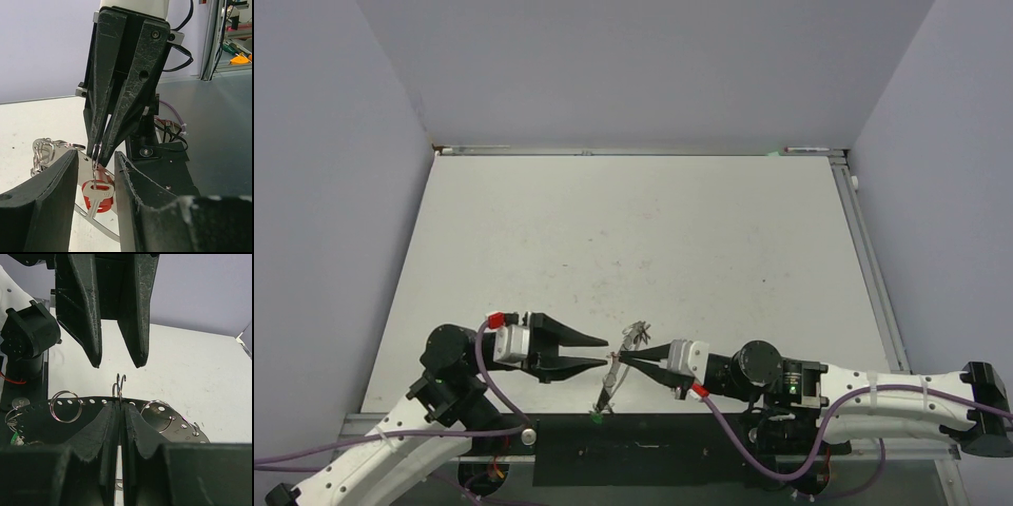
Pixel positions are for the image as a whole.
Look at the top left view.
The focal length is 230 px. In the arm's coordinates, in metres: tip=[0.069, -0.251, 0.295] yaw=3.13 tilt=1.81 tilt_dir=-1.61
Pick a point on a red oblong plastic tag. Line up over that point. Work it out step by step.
Red oblong plastic tag: pixel (106, 203)
Spot straight below the gripper: (101, 189)
Gap right in the image ≈ 0.002 m
Gap up in the image ≈ -0.003 m
Image right, in the arm's axes = (cos(yaw), sin(yaw)) = (cos(3.13), sin(3.13)) = (-1.000, 0.012)
Image up, in the arm's axes = (-sin(yaw), cos(yaw)) = (-0.012, -1.000)
Move = gap right × image right + gap up × image up = 0.002 × (-1.000, 0.012) + (-0.003) × (-0.012, -1.000) = (-0.002, 0.003) m
Goal = tip + move = (0.069, -0.251) + (-0.002, 0.003) = (0.067, -0.248) m
Distance to move = √((-0.002)² + 0.003²) = 0.004 m
Lined up before moving (within 0.02 m)? 0.004 < 0.02, so yes
